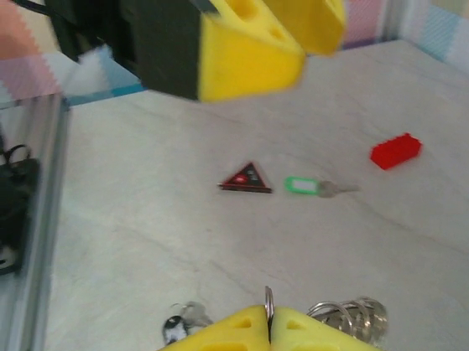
Prompt: Judged from the camera's view, is the sentence 'the light green key at (304, 185) is not on the gripper's right' true or false?
Response: False.

Prompt: If this picture were rotated 180 degrees, would the small red brick at (395, 151) end up to the right or left of the red-and-black triangle?
Response: Left.

Prompt: In this frame rotated by 180 degrees, is the light green key at (304, 185) to the right or left of the black key at (174, 325)?
Response: Left.

Prompt: If a scanner read the photo column by column starting from the right, which would it reach first: the red-and-black triangle or the small red brick at (395, 151)?
Response: The small red brick.

Prompt: Suppose the image is mirrored top-to-bottom; is the red-and-black triangle then positioned higher in it than the black key at (174, 325)?
Response: No.

